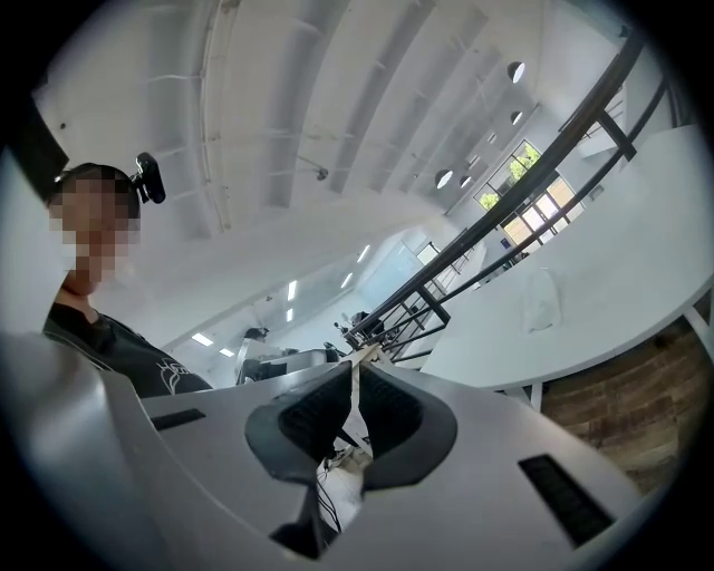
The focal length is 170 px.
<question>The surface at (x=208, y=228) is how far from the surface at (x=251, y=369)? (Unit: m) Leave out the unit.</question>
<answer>2.92</answer>
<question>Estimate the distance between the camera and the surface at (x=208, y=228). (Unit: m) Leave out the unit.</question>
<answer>2.01</answer>
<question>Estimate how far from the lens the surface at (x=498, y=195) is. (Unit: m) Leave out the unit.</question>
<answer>5.01</answer>
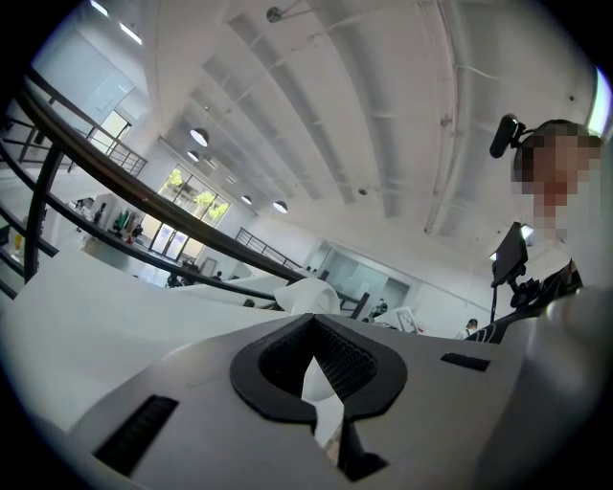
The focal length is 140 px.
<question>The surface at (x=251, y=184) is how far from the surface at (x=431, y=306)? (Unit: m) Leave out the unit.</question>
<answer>7.83</answer>
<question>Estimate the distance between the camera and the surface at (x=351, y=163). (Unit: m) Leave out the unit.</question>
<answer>3.31</answer>
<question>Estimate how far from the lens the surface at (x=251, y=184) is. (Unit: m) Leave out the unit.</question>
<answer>6.21</answer>
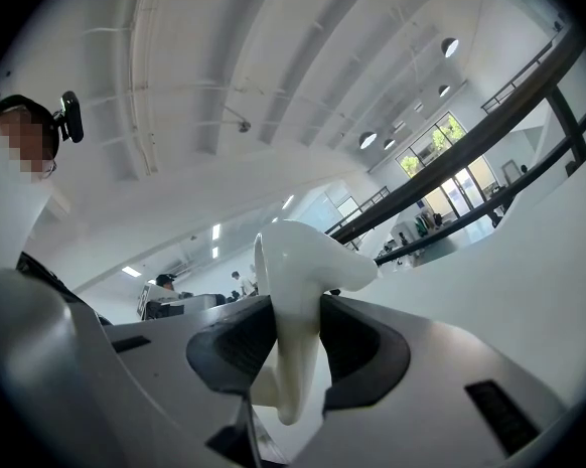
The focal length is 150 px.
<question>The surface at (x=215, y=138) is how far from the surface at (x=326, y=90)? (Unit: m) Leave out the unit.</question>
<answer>2.93</answer>
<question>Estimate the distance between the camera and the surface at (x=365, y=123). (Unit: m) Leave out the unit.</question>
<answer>4.41</answer>
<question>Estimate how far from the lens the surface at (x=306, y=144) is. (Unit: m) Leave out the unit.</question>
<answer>4.37</answer>
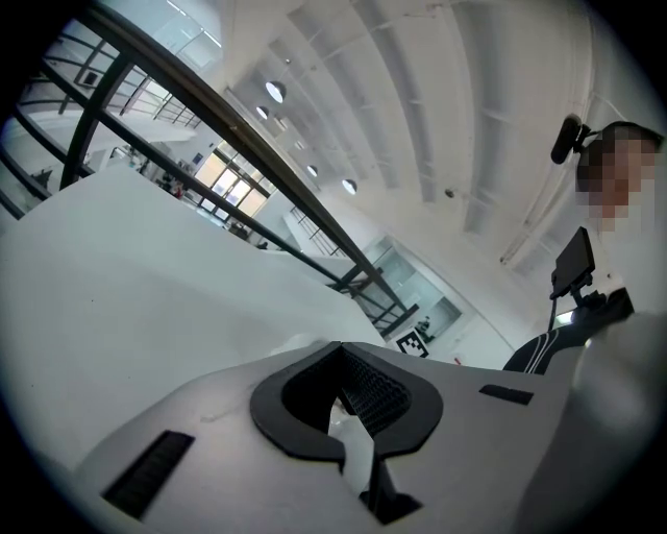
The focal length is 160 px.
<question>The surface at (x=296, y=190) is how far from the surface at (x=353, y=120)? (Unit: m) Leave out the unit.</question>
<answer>4.60</answer>
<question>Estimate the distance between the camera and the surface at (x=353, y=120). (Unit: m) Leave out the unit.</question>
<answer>3.30</answer>
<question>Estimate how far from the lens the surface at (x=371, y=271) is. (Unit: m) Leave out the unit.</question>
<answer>1.24</answer>
